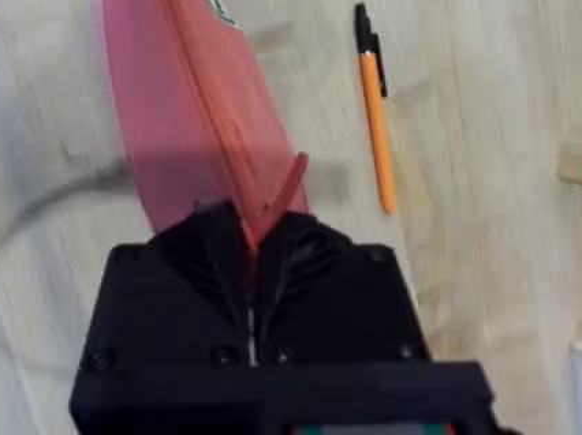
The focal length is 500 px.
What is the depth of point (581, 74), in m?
0.373
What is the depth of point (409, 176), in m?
0.360
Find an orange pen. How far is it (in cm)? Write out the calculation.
Position in the image: (366, 38)
Edge pixels: (362, 5), (393, 213)
Apparent size = sqrt((393 - 362)^2 + (213 - 5)^2) = 210 px
Actual size: about 14.5 cm
Depth = focal length * actual size / apparent size = 500 * 14.5 / 210 = 34.5 cm
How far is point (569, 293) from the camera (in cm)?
38.9
